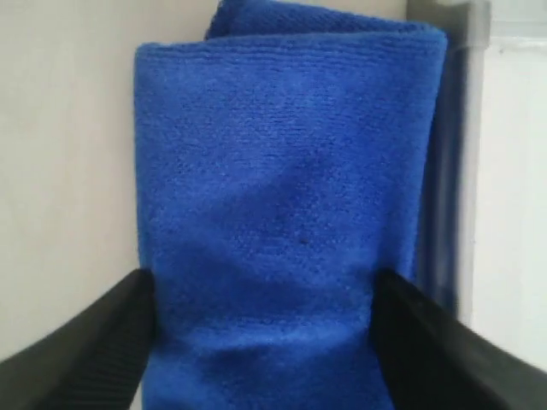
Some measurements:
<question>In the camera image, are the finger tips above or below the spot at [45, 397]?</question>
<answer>above</answer>
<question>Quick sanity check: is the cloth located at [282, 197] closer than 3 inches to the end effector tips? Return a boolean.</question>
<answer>true</answer>
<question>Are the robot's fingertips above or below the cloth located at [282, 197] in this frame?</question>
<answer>below</answer>
